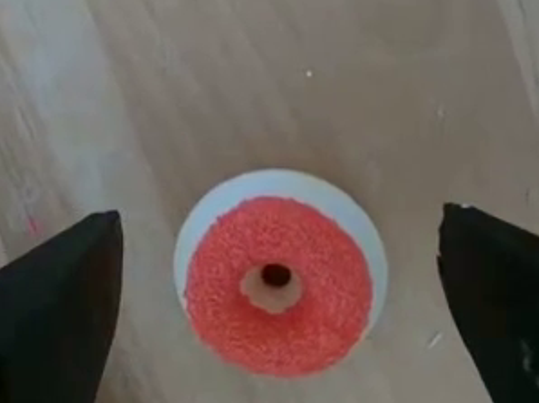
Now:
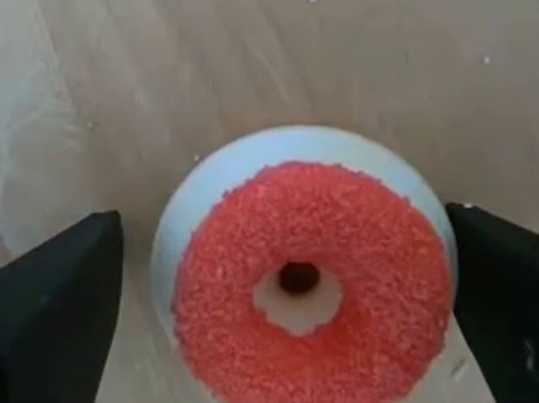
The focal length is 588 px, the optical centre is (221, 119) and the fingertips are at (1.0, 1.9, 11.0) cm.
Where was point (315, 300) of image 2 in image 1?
[287, 290]
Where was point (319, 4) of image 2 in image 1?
[313, 78]
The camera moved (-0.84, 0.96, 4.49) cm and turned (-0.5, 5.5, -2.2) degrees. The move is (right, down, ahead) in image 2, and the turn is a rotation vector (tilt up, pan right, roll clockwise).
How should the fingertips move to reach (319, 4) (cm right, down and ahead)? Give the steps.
In image 1: (313, 78)
Lens distortion: small
Corrected for the turn = (313, 78) rotated by (0.5, -5.5, 2.2) degrees = (257, 76)
Shift in y = 76 - 4 = 72 px
Pixels from centre = 76 - 119 = -43 px
Depth = (focal length * move down - pixels from centre * move ahead) / shift = (588 * 0.96 - (-43) * 4.49) / 72 = (564.48 - (-193.07)) / 72 = 757.55 / 72 = 10.5 cm
Right of the camera = (x - centre x) * depth / focal length = (319 - 221) * 10.5 / 588 = 1.8 cm
Down from the camera = (y - centre y) * depth / focal length = (4 - 119) * 10.5 / 588 = -2.1 cm
From the fingertips = (right, down, depth) - fingertips = (1.8, -2.1, 10.5) - (1.0, 1.9, 11.0) = (0.8, -4.0, -0.5) cm
Would closing now pinch that exact spot? no
